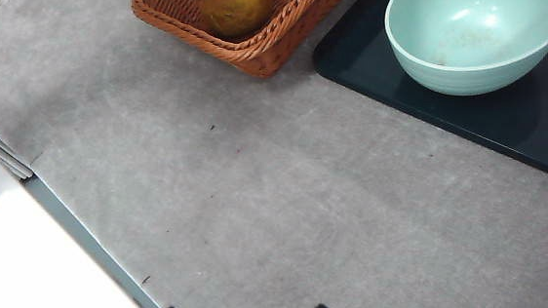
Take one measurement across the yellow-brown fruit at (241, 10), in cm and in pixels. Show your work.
Actual span ≈ 7.1 cm
Edges: (200, 10), (271, 10)
Span in the image = 271 - 200 = 71 px
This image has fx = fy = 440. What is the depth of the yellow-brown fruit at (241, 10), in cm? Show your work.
Distance = focal length · actual span / span in the image = 440 · 7.1 / 71 = 44.0 cm
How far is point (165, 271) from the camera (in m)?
0.37
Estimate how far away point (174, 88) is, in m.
0.47
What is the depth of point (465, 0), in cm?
36.5
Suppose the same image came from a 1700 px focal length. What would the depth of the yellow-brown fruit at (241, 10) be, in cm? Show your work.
Distance = focal length · actual span / span in the image = 1700 · 7.1 / 71 = 170.0 cm
